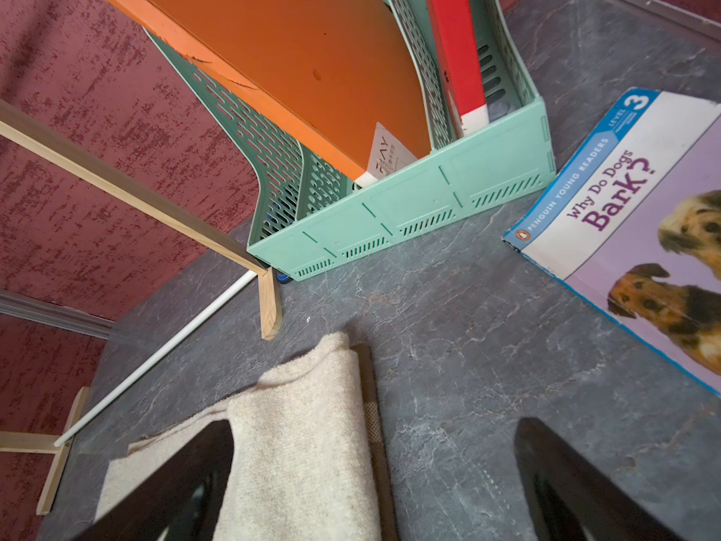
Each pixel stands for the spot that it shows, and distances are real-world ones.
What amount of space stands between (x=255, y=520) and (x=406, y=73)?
0.45 meters

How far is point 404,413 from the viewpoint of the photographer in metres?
0.27

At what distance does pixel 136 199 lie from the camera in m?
0.35

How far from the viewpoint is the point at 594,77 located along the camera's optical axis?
28.8 cm

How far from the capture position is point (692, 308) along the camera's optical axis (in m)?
0.18

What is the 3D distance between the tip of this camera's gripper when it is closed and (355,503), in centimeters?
16.4

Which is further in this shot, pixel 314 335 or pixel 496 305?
pixel 314 335

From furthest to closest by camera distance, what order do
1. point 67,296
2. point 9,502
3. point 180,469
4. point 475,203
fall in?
point 67,296, point 9,502, point 475,203, point 180,469

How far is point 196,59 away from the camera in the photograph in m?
0.20

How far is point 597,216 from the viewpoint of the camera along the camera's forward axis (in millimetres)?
231

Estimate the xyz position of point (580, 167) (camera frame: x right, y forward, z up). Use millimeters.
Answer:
(184, 247, 80)

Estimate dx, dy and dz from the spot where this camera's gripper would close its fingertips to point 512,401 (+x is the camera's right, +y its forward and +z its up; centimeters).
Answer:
(11.0, 12.8, -4.1)

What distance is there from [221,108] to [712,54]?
0.49 meters

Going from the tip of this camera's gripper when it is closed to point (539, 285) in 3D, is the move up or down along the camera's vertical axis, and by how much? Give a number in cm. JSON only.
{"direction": "up", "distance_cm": 3.8}

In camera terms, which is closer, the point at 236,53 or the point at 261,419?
the point at 236,53

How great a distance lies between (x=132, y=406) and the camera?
1.841 feet

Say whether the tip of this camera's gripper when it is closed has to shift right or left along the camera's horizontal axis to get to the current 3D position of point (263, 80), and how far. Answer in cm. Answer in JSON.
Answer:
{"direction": "left", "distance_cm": 7.3}

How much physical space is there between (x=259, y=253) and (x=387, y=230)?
15.9cm

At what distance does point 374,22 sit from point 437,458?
40.0 cm

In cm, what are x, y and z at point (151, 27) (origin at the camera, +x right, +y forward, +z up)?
(-13.0, 19.1, 14.2)

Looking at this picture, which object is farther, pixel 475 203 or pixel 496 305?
pixel 475 203

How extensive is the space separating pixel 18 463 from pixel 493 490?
906 mm

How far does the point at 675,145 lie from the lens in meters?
0.21

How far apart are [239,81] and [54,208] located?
0.60 m

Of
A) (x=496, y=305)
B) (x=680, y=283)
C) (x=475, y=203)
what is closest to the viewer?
(x=680, y=283)

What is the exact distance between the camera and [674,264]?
19.3 centimetres

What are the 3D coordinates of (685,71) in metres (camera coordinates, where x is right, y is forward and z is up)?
(0.271, 0.241, 0.155)
